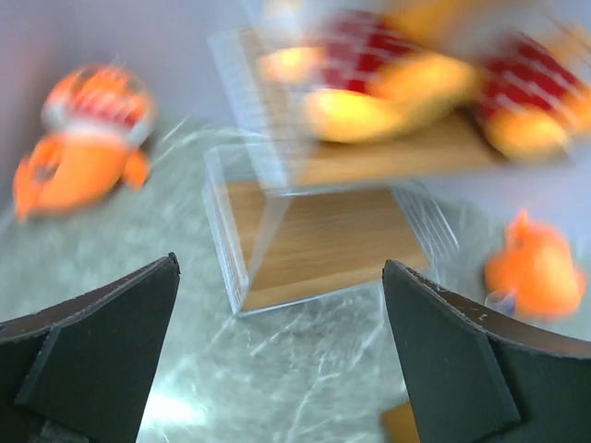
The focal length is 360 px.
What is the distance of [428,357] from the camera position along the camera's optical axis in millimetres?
99

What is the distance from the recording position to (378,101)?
246 millimetres

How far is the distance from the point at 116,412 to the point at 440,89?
0.872 ft

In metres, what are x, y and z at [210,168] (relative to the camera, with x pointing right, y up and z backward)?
(-0.128, 0.084, -0.551)

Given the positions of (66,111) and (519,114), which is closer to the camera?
(519,114)

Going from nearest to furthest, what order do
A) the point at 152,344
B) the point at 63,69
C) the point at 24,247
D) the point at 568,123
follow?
the point at 152,344, the point at 568,123, the point at 24,247, the point at 63,69

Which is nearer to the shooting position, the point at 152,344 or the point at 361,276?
the point at 152,344

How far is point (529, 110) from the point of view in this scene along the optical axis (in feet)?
0.91

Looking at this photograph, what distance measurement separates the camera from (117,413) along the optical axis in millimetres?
100

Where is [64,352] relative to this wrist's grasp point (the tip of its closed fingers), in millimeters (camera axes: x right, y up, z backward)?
(-44, -10, 72)

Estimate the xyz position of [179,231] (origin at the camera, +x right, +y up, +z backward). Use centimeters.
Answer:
(-15.3, -1.0, -48.1)

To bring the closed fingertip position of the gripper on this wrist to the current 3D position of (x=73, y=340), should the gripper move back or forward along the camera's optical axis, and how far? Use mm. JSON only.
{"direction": "back", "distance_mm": 69}

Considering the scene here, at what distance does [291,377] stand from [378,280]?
7.30 inches

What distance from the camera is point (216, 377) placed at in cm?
39.5

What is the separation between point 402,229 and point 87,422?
0.52 m

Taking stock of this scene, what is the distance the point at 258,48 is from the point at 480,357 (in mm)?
304

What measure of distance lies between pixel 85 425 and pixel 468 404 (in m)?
0.09

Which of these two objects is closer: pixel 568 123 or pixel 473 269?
pixel 568 123

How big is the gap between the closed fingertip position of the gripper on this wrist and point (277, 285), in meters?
0.32

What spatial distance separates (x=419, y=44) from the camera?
277mm

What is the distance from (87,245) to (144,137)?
0.543 ft

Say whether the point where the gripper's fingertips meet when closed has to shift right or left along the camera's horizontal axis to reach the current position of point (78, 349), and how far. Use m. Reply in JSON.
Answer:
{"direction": "left", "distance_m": 0.043}

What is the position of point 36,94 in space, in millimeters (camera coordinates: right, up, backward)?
(-334, 168, -463)

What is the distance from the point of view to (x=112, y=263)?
434 mm

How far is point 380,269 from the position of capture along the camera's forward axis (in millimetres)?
511

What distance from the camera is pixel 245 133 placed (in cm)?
60.8

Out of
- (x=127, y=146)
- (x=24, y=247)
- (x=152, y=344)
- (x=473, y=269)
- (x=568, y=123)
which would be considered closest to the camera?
(x=152, y=344)
